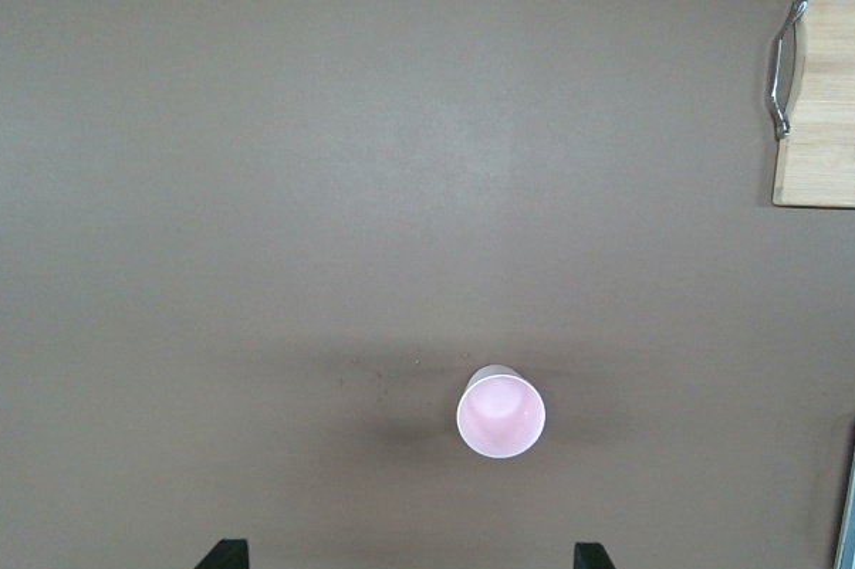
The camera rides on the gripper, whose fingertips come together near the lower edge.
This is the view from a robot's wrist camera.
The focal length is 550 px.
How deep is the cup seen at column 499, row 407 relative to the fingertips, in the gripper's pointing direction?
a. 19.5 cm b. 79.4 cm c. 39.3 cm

c

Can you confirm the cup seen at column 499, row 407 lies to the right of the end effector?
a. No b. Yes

b

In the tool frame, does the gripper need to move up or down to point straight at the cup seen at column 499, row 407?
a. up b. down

b

